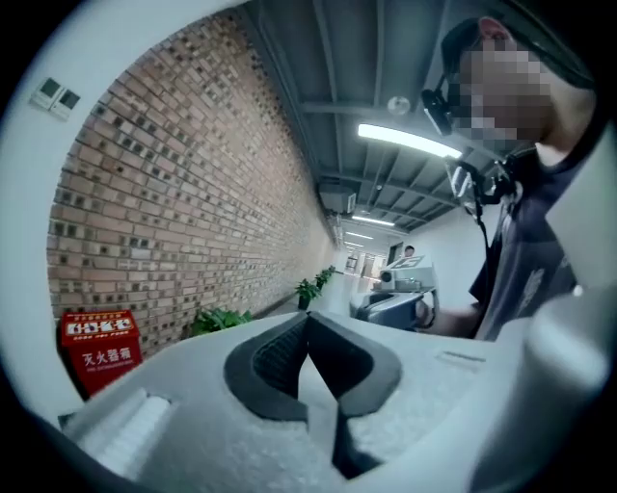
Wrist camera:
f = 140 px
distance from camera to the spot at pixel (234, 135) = 0.88 metres
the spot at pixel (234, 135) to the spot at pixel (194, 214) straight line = 0.66 metres
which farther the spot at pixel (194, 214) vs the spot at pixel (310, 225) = The spot at pixel (310, 225)
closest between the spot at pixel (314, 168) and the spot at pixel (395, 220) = The spot at pixel (314, 168)
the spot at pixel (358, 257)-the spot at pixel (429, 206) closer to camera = The spot at pixel (429, 206)
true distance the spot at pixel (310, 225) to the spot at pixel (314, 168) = 1.40 metres
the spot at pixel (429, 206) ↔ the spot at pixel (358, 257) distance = 2.70 metres
